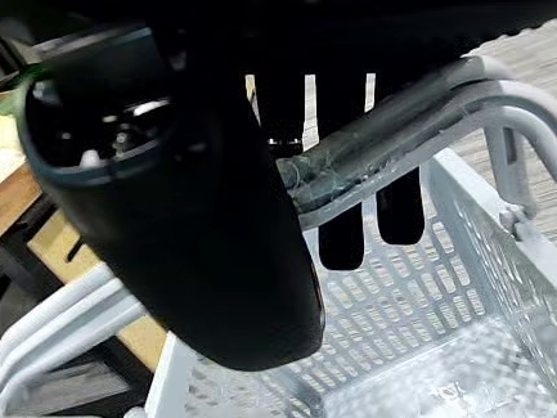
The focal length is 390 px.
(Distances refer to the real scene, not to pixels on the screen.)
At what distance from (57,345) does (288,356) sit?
10.2 centimetres

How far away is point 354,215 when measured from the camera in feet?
0.36

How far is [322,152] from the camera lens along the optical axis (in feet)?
0.31

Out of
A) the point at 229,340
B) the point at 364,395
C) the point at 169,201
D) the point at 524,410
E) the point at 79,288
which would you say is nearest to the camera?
the point at 169,201

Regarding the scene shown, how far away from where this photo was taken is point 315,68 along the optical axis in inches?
2.69

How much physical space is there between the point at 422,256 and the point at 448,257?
0.96 inches

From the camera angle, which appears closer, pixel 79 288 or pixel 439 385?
pixel 79 288

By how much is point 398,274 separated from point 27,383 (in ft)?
1.00

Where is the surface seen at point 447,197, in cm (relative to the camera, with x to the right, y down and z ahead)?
(13.8, -1.0, 30.8)

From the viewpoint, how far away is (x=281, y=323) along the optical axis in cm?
8.1

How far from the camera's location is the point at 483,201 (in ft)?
0.78

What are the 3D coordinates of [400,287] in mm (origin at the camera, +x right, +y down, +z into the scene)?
(122, 78, 383)

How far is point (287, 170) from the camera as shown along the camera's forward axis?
0.324ft

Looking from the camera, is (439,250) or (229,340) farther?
(439,250)

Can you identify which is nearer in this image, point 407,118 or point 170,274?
point 170,274

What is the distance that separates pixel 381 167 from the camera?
0.10m

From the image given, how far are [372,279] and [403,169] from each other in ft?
0.99

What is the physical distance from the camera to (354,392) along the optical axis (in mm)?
412

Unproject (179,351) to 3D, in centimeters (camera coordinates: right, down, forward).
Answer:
(-7.2, 10.5, 29.8)

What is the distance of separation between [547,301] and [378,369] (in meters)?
0.24

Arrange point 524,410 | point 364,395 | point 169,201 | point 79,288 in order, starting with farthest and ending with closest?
point 364,395 > point 524,410 > point 79,288 > point 169,201

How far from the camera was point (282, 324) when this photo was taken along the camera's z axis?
0.08 m

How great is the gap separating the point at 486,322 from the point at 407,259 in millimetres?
108
